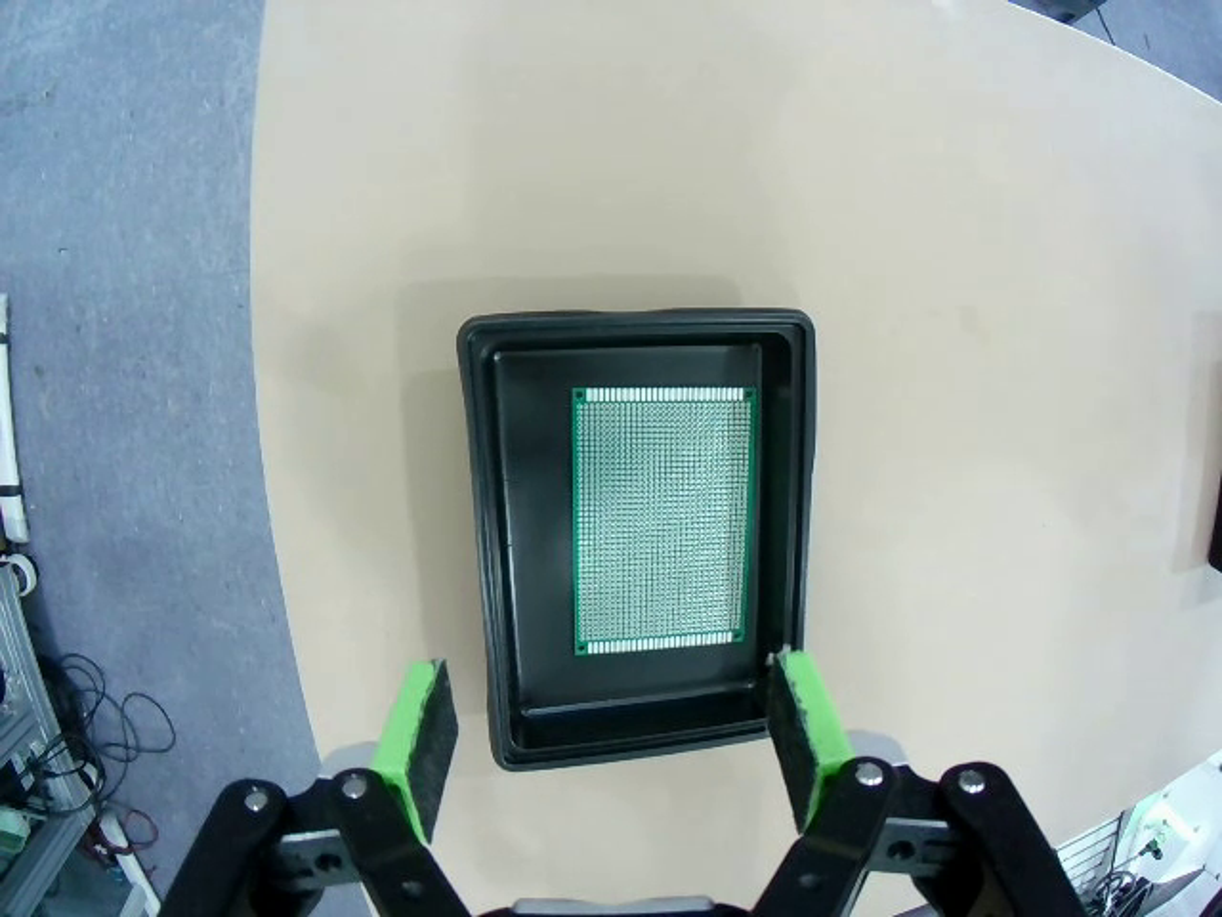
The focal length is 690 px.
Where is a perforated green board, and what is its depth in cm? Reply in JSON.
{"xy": [663, 457], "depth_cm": 29.1}
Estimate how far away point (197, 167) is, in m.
0.962
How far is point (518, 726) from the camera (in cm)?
28.8
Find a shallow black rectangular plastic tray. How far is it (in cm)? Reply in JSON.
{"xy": [562, 707], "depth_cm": 30.6}
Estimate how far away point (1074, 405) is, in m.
0.329
